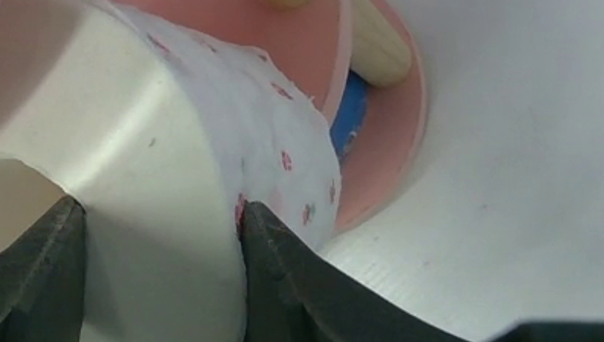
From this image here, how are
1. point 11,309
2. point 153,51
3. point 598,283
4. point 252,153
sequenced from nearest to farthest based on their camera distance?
point 11,309, point 153,51, point 252,153, point 598,283

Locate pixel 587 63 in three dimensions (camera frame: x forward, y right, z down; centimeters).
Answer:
(39.5, 15.4, -6.0)

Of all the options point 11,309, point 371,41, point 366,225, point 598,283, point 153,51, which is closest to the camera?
point 11,309

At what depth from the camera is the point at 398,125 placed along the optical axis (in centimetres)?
39.5

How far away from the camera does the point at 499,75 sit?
0.409 m

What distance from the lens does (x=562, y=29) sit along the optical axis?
0.400 m

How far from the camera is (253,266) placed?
4.70 inches

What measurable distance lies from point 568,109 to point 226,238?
1.041 ft

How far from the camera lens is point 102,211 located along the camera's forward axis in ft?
0.416

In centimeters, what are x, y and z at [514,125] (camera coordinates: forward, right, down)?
(40.5, 11.8, -2.7)

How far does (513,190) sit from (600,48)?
0.090m

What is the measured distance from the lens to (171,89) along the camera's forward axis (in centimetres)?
12.4

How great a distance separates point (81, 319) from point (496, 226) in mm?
310

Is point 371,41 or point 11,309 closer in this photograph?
point 11,309

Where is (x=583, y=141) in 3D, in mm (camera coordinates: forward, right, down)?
(393, 150, -17)

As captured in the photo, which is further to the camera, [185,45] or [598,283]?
[598,283]

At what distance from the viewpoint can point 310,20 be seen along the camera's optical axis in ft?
0.790

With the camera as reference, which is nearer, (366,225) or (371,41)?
(371,41)

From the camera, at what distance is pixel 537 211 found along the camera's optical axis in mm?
398

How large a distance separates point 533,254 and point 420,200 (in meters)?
0.066

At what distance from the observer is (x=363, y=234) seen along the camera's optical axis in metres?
0.428

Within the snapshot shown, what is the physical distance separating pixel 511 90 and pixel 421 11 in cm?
7.2

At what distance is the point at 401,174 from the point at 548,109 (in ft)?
0.285
